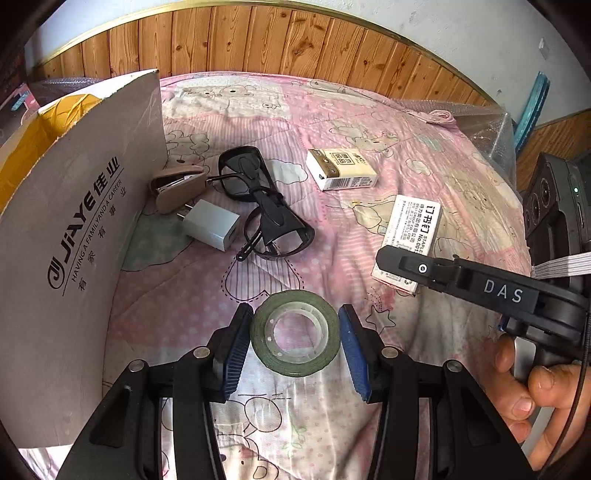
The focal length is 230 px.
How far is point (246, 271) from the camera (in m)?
0.180
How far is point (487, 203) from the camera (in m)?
0.355
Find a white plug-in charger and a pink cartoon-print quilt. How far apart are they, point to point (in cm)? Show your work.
White plug-in charger: at (212, 229), depth ~ 17.3 cm
Pink cartoon-print quilt: at (388, 122), depth ~ 43.5 cm
Difference in the image plane ~ 39.7 cm
Depth difference = 43.5 - 17.3 = 26.2 cm
Total distance = sqrt(difference in the image plane**2 + depth difference**2) = sqrt(39.7**2 + 26.2**2) = 47.6 cm
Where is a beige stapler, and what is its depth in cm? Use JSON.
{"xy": [177, 187], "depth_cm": 18.7}
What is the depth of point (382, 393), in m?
0.061
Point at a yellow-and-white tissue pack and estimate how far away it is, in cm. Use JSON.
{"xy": [342, 168], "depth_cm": 24.1}
